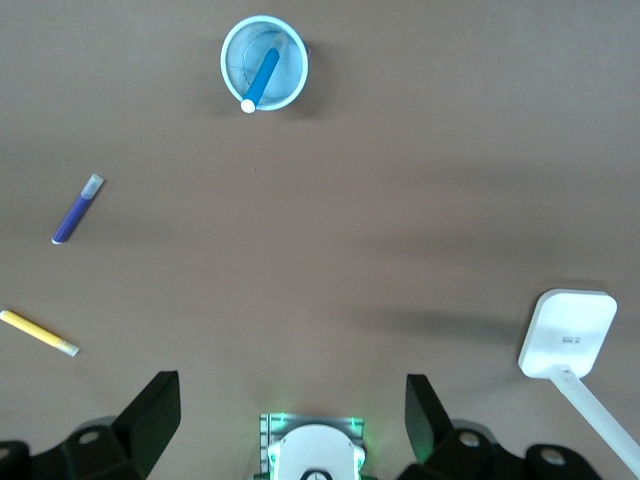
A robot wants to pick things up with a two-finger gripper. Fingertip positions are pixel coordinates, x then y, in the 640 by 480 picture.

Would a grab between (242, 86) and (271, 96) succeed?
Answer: Yes

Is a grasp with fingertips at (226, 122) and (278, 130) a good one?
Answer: No

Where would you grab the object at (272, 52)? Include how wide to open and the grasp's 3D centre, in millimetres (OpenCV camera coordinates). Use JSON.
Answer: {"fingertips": [[241, 80], [276, 93]], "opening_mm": 40, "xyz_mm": [-69, -168, 421]}

